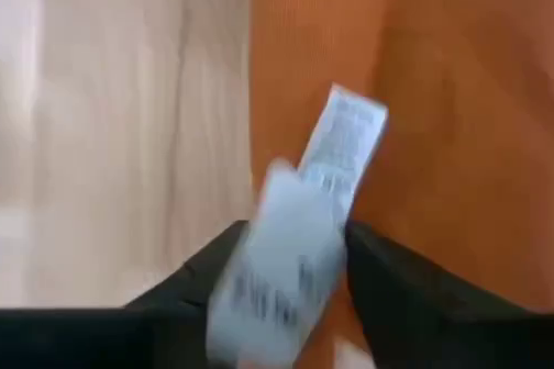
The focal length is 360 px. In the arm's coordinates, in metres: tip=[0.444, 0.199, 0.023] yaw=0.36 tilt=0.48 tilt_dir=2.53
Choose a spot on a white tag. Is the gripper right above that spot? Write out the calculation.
White tag: at (338, 155)
Where the gripper would land: (301, 232)
Offset right in the image: about 0.012 m
Offset up in the image: about 0.023 m
Image right, in the arm's axes = (cos(yaw), sin(yaw)) = (cos(0.36), sin(0.36)) = (0.936, 0.352)
Image up, in the arm's axes = (-sin(yaw), cos(yaw)) = (-0.352, 0.936)
Move = offset right * image right + offset up * image up = 0.012 * (0.936, 0.352) + 0.023 * (-0.352, 0.936) = (0.003, 0.026) m
Target = tip + move = (0.444, 0.199) + (0.003, 0.026) = (0.447, 0.225) m
Distance to move = sqrt(0.003^2 + 0.026^2) = 0.026 m
Lined up (within 0.02 m)? 0.026 >= 0.02, so no
